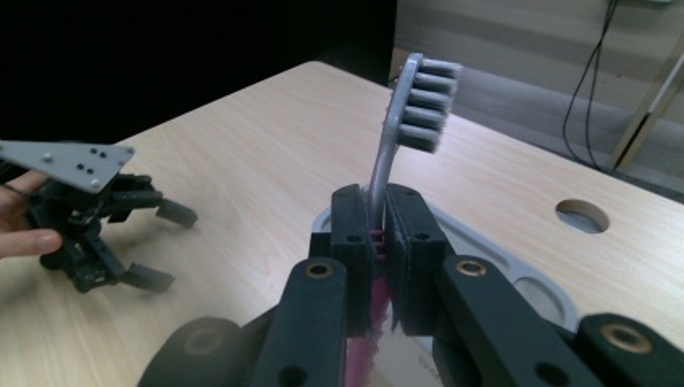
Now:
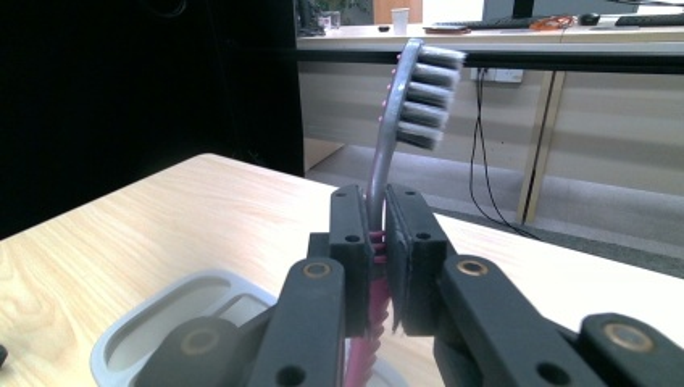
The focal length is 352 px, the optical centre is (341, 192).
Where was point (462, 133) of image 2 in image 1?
[572, 59]
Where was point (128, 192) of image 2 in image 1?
[250, 93]
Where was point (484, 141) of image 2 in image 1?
[598, 72]
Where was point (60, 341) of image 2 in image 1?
[228, 214]
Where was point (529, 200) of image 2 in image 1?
[631, 145]
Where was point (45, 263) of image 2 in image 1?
[198, 150]
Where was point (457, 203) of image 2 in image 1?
[543, 137]
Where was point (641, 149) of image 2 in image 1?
out of view
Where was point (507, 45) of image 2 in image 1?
out of view
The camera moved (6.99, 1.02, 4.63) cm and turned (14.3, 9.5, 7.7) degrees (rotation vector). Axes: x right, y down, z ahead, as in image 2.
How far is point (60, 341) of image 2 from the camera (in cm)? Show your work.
Same point in image 1: (228, 214)
Lens distortion: small
With the camera's turn undone = (228, 214) rotated by (-14.3, -9.5, -7.7) degrees = (161, 332)
Shift in x = 161 − 60 = 101 px
Pixels from centre = 161 − 341 = -180 px
Depth = (focal length × move right − pixels from centre × move ahead) ÷ shift = (352 × 6.99 − (-180) × 4.63) ÷ 101 = (2460.48 − (-833.4)) ÷ 101 = 3293.88 ÷ 101 = 32.6 cm
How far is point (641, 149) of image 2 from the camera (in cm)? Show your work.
Same point in image 1: out of view, so can't triangulate
Depth by eye ≈ 111.5 cm
